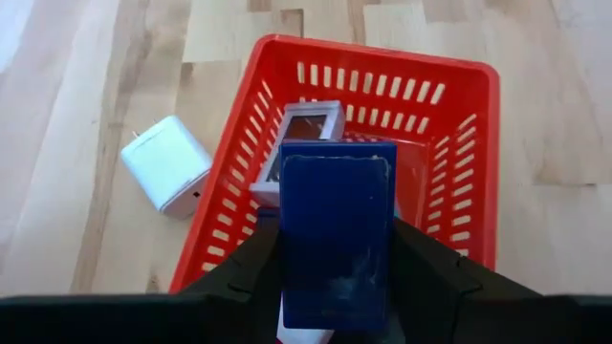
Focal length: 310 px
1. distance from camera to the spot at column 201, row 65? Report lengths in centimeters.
21.7 centimeters.
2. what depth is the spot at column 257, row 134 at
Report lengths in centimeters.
15.5 centimeters.
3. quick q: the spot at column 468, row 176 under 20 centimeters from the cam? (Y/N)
Y.
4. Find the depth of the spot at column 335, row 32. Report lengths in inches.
8.7 inches.
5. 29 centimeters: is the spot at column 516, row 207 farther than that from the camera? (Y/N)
N.
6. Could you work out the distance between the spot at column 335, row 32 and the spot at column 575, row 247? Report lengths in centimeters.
19.5 centimeters.
